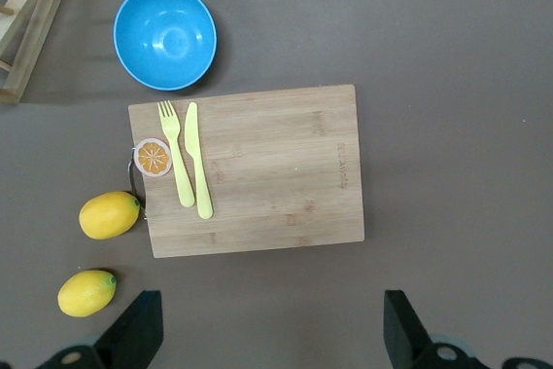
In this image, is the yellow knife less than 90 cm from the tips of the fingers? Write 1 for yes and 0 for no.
1

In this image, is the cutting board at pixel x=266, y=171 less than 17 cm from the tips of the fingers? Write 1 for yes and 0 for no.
0

